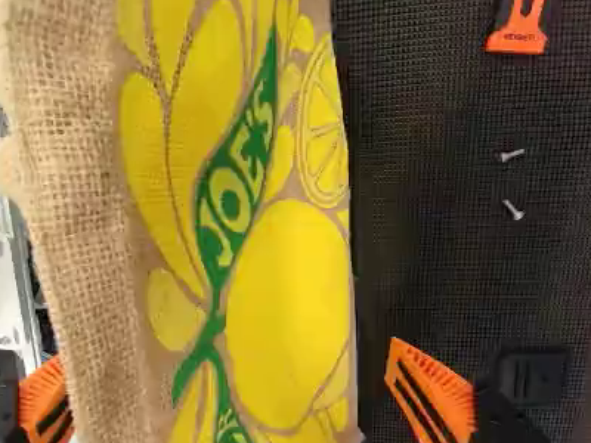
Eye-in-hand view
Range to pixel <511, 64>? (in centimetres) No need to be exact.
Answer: Somewhere near 37 cm.
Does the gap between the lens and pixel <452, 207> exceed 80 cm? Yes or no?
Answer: No.
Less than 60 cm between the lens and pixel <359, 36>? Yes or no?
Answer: Yes.
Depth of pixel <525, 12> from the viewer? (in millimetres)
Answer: The depth is 365 mm.
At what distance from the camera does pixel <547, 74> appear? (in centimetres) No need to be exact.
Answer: About 37 cm.
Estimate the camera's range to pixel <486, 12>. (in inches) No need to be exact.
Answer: 14 in.
